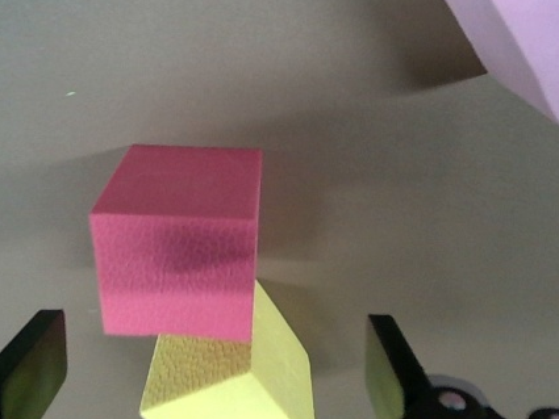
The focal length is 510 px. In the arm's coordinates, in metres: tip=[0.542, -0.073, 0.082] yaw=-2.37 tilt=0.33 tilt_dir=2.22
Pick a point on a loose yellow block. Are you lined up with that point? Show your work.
Loose yellow block: pixel (232, 393)
Spot straight below the gripper: (224, 279)
Error right in the picture ≈ 0.001 m
Error up in the picture ≈ -0.062 m
Picture right, in the arm's axes = (cos(yaw), sin(yaw)) = (cos(-2.37), sin(-2.37)) = (-0.717, -0.697)
Picture up, in the arm's axes = (-sin(yaw), cos(yaw)) = (0.697, -0.717)
Move = error right * picture right + error up * picture up = 0.001 * (-0.717, -0.697) + (-0.062) * (0.697, -0.717) = (-0.044, 0.044) m
New position = tip + move = (0.542, -0.073) + (-0.044, 0.044) = (0.498, -0.029) m
Distance to move = sqrt((-0.044)^2 + 0.044^2) = 0.062 m
Lined up (within 0.02 m)? 0.062 >= 0.02, so no
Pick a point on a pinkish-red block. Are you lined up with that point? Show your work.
Pinkish-red block: pixel (178, 239)
Spot straight below the gripper: (224, 279)
Error right in the picture ≈ -0.017 m
Error up in the picture ≈ 0.017 m
Picture right, in the arm's axes = (cos(yaw), sin(yaw)) = (cos(-2.37), sin(-2.37)) = (-0.717, -0.697)
Picture up, in the arm's axes = (-sin(yaw), cos(yaw)) = (0.697, -0.717)
Move = error right * picture right + error up * picture up = -0.017 * (-0.717, -0.697) + 0.017 * (0.697, -0.717) = (0.024, 0.000) m
New position = tip + move = (0.542, -0.073) + (0.024, 0.000) = (0.566, -0.073) m
Distance to move = sqrt(0.024^2 + 0.000^2) = 0.024 m
Lined up (within 0.02 m)? 0.024 >= 0.02, so no
